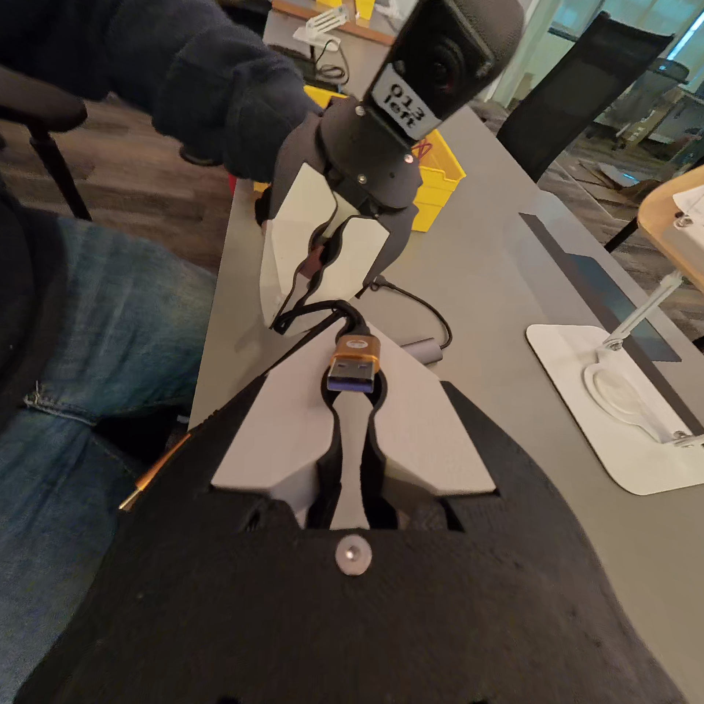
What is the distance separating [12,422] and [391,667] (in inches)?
13.79

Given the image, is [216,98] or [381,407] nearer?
[381,407]

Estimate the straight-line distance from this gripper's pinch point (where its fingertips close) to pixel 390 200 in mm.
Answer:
90

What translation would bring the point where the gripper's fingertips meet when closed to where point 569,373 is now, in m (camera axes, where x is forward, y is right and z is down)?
(0.233, 0.284, 0.043)

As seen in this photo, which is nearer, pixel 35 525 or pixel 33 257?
pixel 35 525

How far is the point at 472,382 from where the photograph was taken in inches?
13.54

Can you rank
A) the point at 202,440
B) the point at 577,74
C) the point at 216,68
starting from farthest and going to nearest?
the point at 577,74
the point at 216,68
the point at 202,440

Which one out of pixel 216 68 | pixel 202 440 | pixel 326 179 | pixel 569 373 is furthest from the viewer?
pixel 569 373

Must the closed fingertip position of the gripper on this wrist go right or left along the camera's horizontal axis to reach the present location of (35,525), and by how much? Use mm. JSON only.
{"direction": "left", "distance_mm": 248}

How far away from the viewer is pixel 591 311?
49.1cm

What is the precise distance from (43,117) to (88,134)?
6.387 ft

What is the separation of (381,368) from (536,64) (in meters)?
6.032

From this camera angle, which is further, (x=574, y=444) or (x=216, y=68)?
(x=574, y=444)

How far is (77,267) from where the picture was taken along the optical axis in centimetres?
31.3

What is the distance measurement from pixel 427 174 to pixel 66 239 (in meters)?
0.446

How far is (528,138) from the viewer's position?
1135 millimetres

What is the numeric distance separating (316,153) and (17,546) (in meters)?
0.350

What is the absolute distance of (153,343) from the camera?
0.339m

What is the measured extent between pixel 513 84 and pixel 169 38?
18.761 feet

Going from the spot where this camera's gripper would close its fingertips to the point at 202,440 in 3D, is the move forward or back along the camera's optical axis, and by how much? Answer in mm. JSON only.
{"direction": "back", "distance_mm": 79}

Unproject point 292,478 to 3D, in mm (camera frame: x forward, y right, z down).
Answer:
(66, -13, 28)

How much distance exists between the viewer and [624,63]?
900 mm

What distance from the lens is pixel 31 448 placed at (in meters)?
0.249

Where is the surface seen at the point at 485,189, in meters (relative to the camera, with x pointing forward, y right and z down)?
(0.685, 0.310, -0.377)

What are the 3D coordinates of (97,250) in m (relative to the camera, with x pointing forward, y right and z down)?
(0.334, -0.287, -0.115)

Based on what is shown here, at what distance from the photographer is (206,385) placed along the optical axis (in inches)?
10.57

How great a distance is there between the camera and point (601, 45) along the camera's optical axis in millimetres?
994
